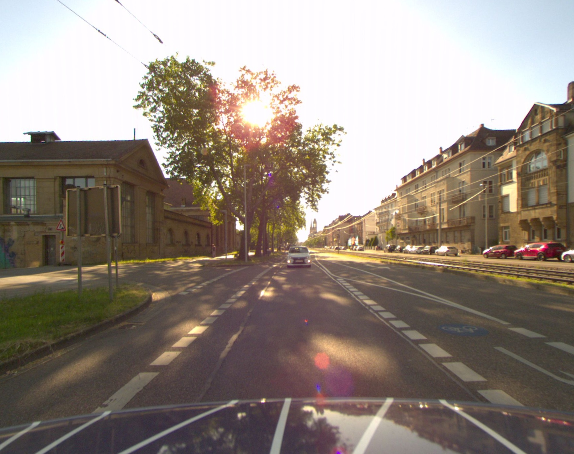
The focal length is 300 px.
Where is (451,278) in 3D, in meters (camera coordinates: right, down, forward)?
(6.85, 2.17, 12.32)

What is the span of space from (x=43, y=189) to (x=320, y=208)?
28.8 meters

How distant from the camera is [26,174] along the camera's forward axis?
23.9m

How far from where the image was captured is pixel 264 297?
30.1ft

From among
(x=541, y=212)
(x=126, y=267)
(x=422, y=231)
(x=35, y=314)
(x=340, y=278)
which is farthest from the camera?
(x=422, y=231)

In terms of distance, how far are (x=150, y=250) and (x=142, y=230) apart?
2.51 metres

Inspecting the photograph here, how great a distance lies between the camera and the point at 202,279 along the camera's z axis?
45.8ft

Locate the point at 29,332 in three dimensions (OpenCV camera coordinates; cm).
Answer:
(-447, 184, 515)

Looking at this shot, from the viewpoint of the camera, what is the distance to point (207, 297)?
30.8 ft

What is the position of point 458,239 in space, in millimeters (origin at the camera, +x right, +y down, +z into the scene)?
(27667, 2074, 48141)

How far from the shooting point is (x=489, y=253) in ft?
110

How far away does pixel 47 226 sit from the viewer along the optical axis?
1944 centimetres

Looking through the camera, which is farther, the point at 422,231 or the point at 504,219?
the point at 422,231

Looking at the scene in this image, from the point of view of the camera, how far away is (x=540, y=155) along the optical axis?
34045mm

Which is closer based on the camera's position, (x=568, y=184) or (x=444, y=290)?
(x=444, y=290)

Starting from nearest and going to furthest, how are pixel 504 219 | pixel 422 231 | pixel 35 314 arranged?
pixel 35 314 → pixel 504 219 → pixel 422 231

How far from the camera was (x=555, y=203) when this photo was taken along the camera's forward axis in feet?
96.0

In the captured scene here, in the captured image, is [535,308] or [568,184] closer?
[535,308]

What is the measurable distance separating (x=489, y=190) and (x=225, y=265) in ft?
139

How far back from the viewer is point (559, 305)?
23.0ft

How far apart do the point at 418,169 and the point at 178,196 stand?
4970 cm

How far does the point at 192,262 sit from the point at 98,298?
1784cm

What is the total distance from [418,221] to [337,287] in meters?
60.1
